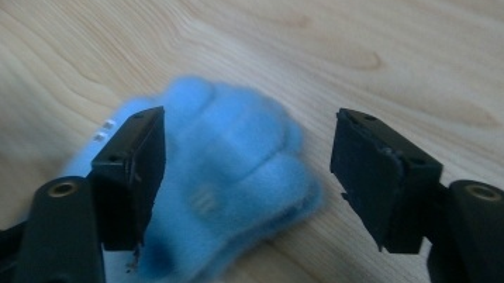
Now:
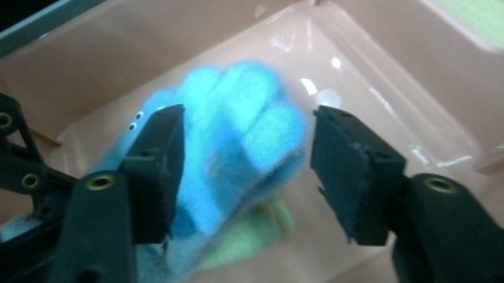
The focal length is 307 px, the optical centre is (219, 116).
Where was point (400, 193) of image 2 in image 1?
on the gripper
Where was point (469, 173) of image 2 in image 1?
out of view
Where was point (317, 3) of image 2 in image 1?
out of view
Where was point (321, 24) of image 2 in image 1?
out of view
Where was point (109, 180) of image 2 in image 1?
on the gripper
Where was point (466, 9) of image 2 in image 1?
out of view
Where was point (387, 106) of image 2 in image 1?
out of view
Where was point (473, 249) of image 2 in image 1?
on the gripper
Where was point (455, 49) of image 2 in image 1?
out of view
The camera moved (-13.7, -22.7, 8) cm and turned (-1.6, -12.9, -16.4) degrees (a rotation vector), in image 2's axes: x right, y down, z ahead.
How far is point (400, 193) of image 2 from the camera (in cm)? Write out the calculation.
In image 1: it moves with the camera, so can't triangulate
Depth ≈ 7.1 cm
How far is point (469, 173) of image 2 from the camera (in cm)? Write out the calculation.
In image 1: out of view, so can't triangulate
Depth ≈ 16.4 cm
